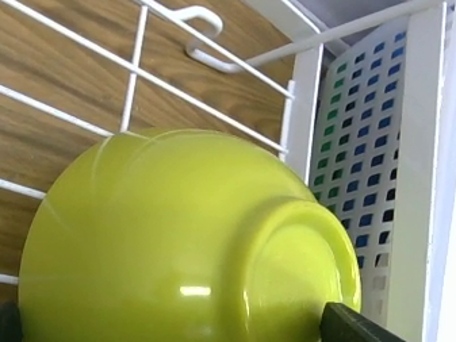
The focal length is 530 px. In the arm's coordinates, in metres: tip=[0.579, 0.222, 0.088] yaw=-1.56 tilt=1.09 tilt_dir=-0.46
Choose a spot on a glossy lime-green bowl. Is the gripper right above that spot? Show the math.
Glossy lime-green bowl: at (186, 264)
Going straight down, the gripper lands at: (166, 316)
Error right in the image ~ -0.010 m, after correcting for the viewing angle (in raw pixels, the point is right of the landing spot)
Error up in the image ~ 0.014 m
Image right, in the arm's axes = (cos(yaw), sin(yaw)) = (cos(-1.56), sin(-1.56)) = (0.011, -1.000)
Image up, in the arm's axes = (-sin(yaw), cos(yaw)) = (1.000, 0.011)
Move = error right * image right + error up * image up = -0.010 * (0.011, -1.000) + 0.014 * (1.000, 0.011) = (0.014, 0.010) m
Target = tip + move = (0.579, 0.222) + (0.014, 0.010) = (0.593, 0.232) m
Length of the move = sqrt(0.014**2 + 0.010**2) = 0.017 m
Lined up (within 0.02 m)? 0.017 < 0.02, so yes
